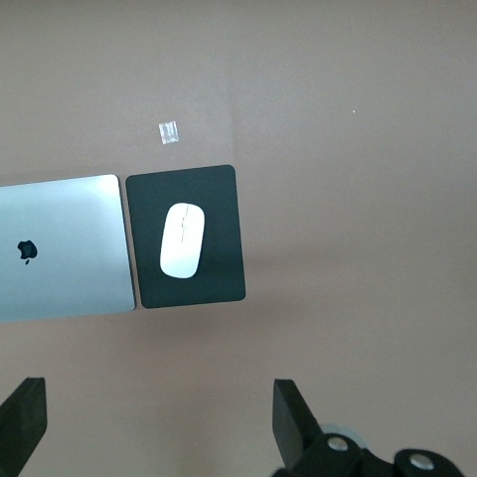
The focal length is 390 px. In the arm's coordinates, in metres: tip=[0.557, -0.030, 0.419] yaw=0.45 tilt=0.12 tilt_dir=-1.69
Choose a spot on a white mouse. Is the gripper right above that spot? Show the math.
White mouse: pixel (183, 234)
Where the gripper would land: (196, 231)
Offset right in the picture ≈ -0.019 m
Offset up in the picture ≈ -0.003 m
Picture right, in the arm's axes = (cos(yaw), sin(yaw)) = (cos(0.45), sin(0.45)) = (0.900, 0.435)
Picture up, in the arm's axes = (-sin(yaw), cos(yaw)) = (-0.435, 0.900)
Move = offset right · picture right + offset up · picture up = -0.019 · (0.900, 0.435) + (-0.003) · (-0.435, 0.900) = (-0.016, -0.011) m
Target = tip + move = (0.557, -0.030) + (-0.016, -0.011) = (0.541, -0.041) m
Distance to move = √((-0.016)² + (-0.011)²) = 0.019 m
Lined up (within 0.02 m)? 0.019 < 0.02, so yes
